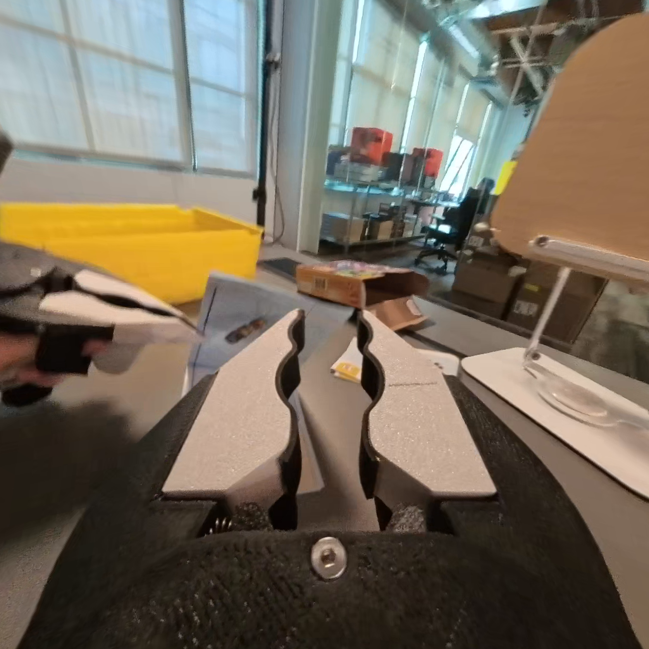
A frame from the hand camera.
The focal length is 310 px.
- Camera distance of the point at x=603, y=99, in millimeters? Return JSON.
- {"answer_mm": 323}
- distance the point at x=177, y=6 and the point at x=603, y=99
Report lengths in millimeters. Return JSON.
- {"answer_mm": 3415}
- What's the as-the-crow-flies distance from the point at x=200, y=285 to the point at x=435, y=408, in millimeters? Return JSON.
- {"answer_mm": 459}
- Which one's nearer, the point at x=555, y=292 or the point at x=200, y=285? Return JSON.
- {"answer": "point at x=555, y=292"}
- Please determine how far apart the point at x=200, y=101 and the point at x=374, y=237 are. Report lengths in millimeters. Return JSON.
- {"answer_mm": 2474}
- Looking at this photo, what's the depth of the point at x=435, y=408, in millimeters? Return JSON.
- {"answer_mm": 81}
